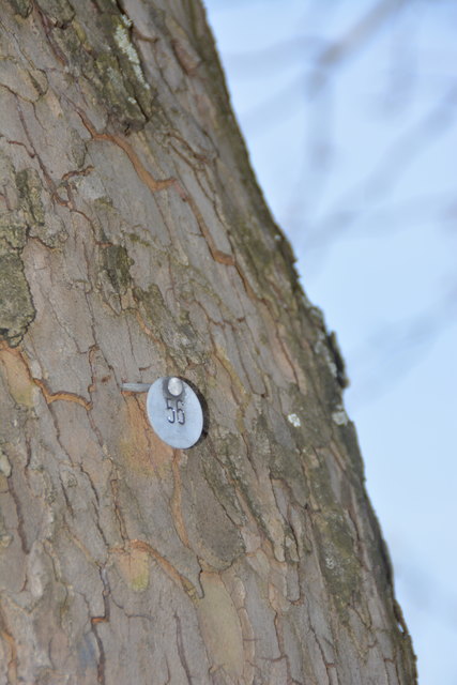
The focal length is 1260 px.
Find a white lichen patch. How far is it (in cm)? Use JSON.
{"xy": [130, 52], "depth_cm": 59.3}
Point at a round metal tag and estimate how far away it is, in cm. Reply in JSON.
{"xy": [174, 412], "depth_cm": 51.7}
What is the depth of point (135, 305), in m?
0.54
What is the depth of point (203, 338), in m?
0.56
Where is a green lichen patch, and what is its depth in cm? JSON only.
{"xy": [117, 267], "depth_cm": 53.6}
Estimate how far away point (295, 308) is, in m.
0.63
